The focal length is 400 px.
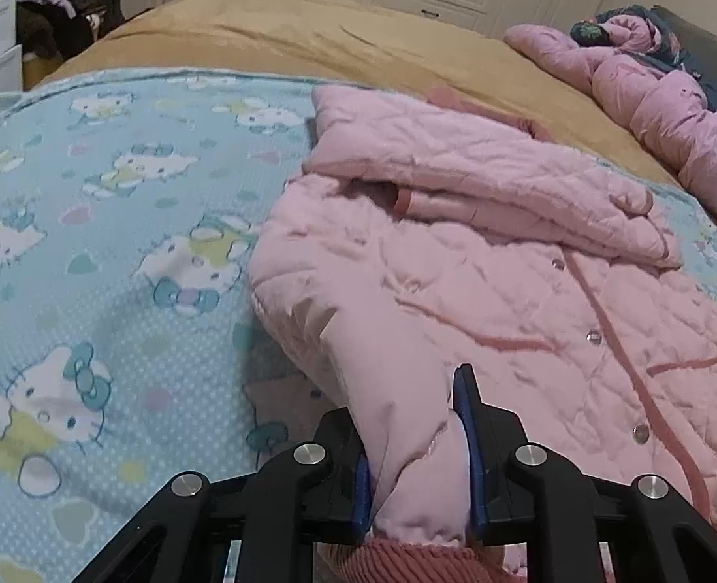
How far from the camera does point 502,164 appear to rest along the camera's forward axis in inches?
14.95

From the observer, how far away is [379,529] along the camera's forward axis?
6.7 cm

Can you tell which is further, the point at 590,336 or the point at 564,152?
the point at 564,152

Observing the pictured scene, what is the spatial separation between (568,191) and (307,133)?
0.322 meters

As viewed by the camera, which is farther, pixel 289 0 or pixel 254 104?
pixel 289 0

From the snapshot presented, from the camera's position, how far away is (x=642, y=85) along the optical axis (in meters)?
0.918

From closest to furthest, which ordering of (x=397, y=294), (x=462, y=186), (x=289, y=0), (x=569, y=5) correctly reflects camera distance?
(x=397, y=294)
(x=462, y=186)
(x=289, y=0)
(x=569, y=5)

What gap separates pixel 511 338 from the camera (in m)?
0.268

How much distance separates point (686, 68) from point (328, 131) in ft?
5.712

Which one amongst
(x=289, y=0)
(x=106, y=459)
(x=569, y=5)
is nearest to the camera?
(x=106, y=459)

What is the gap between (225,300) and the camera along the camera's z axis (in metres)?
0.280

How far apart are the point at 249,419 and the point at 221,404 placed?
0.019m

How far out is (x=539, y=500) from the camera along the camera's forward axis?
60mm

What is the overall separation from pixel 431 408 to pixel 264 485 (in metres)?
0.041

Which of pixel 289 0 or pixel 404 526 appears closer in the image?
pixel 404 526

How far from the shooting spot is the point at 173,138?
0.416 metres

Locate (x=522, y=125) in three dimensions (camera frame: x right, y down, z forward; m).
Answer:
(0.278, -0.291, 0.618)

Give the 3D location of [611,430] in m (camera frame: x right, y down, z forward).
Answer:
(0.174, 0.100, 0.230)

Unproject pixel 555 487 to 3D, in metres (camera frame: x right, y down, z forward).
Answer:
(0.035, 0.036, 0.061)

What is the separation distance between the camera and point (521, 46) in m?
1.425

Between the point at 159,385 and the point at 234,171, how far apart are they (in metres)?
0.248

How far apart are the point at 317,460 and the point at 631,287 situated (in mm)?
415

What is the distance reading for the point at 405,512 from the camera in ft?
0.221
